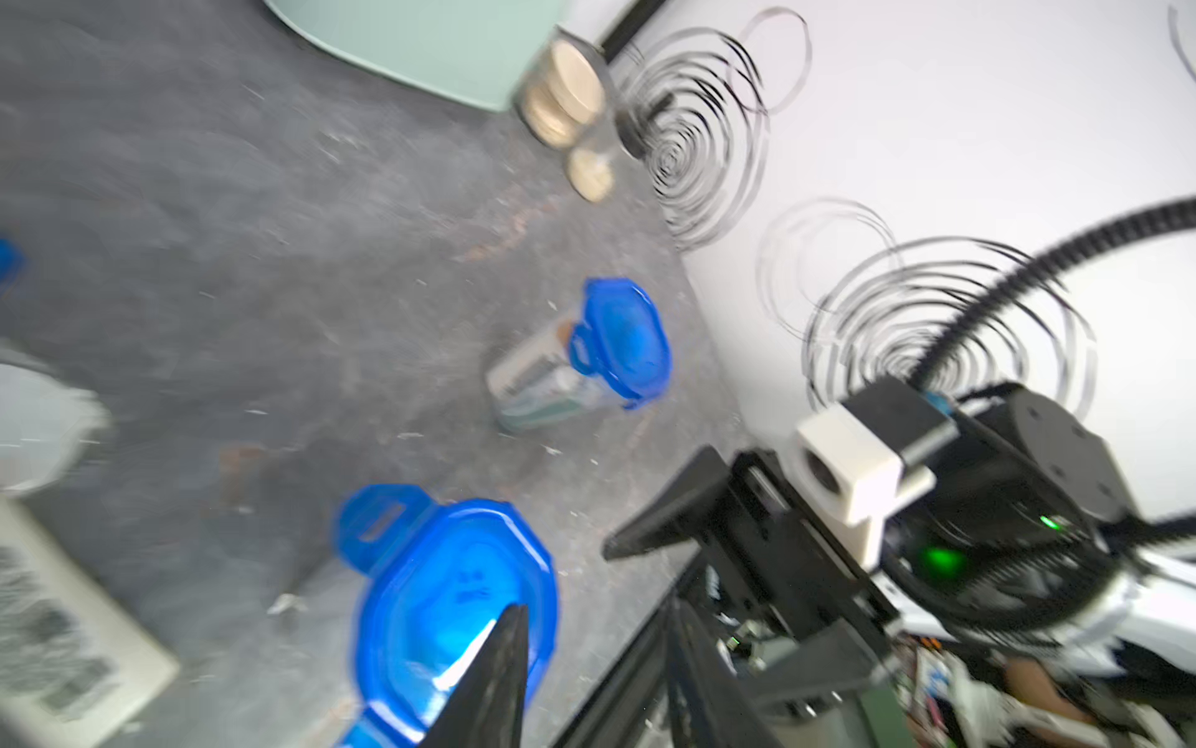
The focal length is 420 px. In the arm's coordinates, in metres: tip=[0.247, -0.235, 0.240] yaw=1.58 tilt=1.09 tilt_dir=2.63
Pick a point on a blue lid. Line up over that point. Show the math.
Blue lid: pixel (620, 344)
Spot straight below the gripper: (429, 598)
Offset right in the image ≈ 0.110 m
Offset up in the image ≈ 0.138 m
Image right, in the arm's axes = (cos(yaw), sin(yaw)) = (cos(1.58), sin(1.58)) = (-0.009, 1.000)
Image up, in the arm's axes = (-sin(yaw), cos(yaw)) = (-1.000, -0.009)
Move = offset right × image right + offset up × image up = 0.110 × (-0.009, 1.000) + 0.138 × (-1.000, -0.009) = (-0.139, 0.109) m
New position = tip + move = (0.247, -0.235) + (-0.139, 0.109) = (0.108, -0.126) m
Distance to move = √((-0.139)² + 0.109²) = 0.177 m
Lined up already (within 0.02 m)? 0.177 ≥ 0.02, so no
